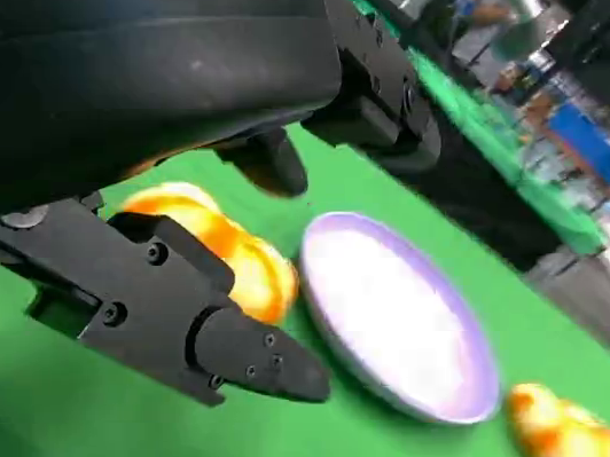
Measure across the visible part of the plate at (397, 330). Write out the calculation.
Real size ~ 19.0 cm
Opposite edges: (311, 222), (481, 420)
Size in the image = sqrt((481 - 311)**2 + (420 - 222)**2) = 261 px
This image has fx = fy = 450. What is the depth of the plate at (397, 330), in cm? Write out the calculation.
Depth = focal length * real size / size in the image = 450 * 19.0 / 261 = 32.8 cm
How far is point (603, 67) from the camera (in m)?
2.044
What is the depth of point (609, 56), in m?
2.029
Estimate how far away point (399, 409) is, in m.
0.282
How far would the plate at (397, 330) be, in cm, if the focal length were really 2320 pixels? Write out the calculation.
Depth = focal length * real size / size in the image = 2320 * 19.0 / 261 = 168.9 cm
